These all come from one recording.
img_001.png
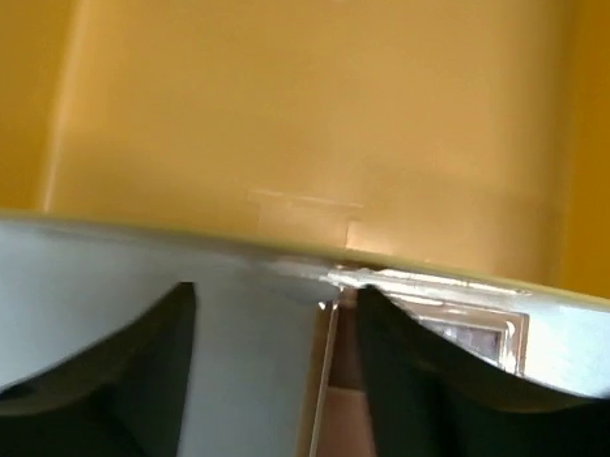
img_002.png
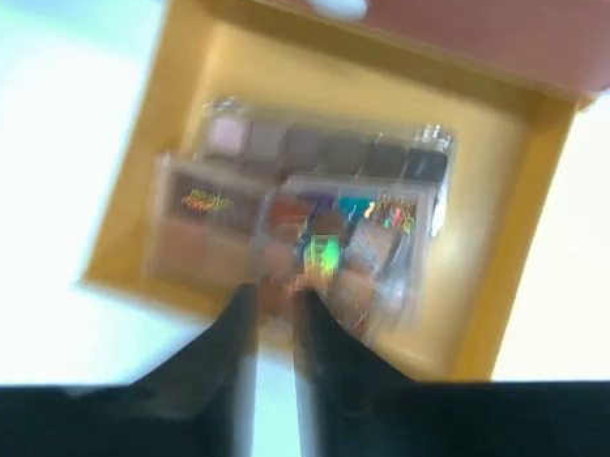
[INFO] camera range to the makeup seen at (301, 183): 0.259 m.
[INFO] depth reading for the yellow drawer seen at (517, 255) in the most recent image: 0.233 m.
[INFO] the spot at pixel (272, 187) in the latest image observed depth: 0.266 m.
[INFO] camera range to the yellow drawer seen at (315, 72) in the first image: 0.179 m.
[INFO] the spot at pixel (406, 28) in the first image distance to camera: 0.184 m.
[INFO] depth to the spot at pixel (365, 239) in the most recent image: 0.249 m.
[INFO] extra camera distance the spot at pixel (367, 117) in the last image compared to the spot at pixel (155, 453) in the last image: 0.225 m.
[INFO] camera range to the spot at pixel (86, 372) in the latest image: 0.295 m.
